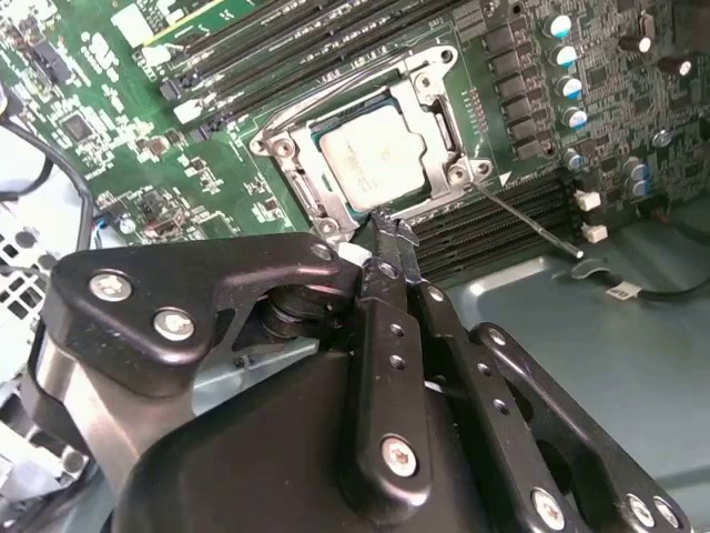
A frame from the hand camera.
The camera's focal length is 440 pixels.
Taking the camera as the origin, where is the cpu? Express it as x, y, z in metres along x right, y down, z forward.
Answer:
0.010, -0.052, 0.204
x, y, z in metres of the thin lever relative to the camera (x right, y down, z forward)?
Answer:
0.092, -0.022, 0.228
